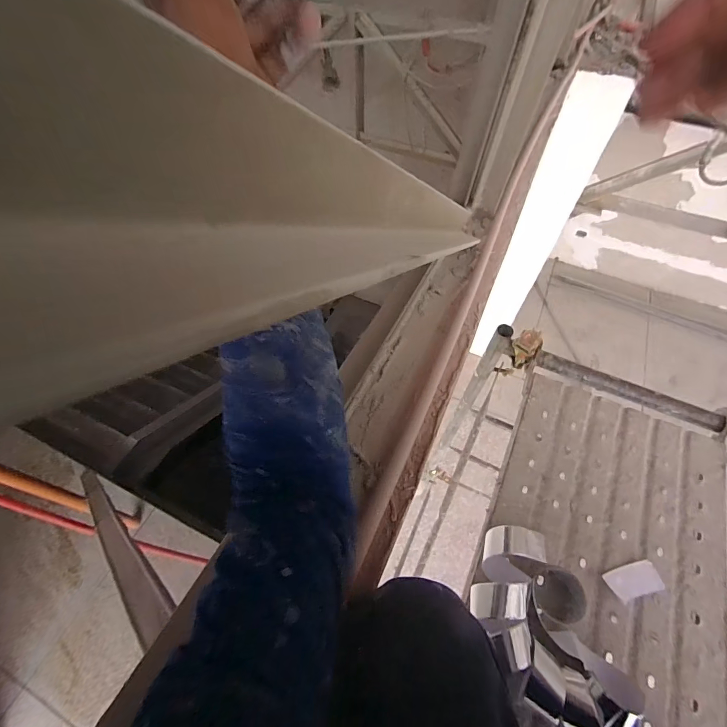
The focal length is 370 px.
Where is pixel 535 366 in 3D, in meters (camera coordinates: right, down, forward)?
(0.418, 0.006, 0.904)

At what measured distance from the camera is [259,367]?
0.27 m

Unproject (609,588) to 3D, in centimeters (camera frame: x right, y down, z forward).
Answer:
(42.4, 38.8, 64.3)

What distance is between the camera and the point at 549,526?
0.71m

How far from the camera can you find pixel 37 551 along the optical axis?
1.98 metres

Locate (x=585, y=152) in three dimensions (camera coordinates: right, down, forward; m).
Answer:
(1.023, -0.973, 1.717)

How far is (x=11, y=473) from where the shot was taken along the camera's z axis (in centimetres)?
118.8

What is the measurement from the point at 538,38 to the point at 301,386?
0.70 metres

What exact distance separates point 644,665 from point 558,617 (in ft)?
0.46

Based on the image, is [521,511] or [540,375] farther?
[540,375]

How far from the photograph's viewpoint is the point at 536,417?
0.82 m

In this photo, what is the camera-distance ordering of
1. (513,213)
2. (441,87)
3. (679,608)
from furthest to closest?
(441,87) > (513,213) > (679,608)

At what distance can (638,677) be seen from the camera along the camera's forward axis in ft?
1.94

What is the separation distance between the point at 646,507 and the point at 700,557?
106 mm

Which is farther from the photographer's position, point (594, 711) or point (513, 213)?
point (513, 213)

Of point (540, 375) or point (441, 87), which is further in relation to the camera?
point (441, 87)

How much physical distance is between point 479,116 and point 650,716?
105.8 cm

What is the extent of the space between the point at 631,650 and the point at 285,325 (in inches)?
30.74

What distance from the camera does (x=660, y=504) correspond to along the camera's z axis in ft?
2.41

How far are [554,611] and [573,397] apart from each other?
442mm

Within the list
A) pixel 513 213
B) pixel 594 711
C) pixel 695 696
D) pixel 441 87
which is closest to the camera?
pixel 594 711

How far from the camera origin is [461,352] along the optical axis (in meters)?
0.62

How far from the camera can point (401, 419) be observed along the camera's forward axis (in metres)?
0.54
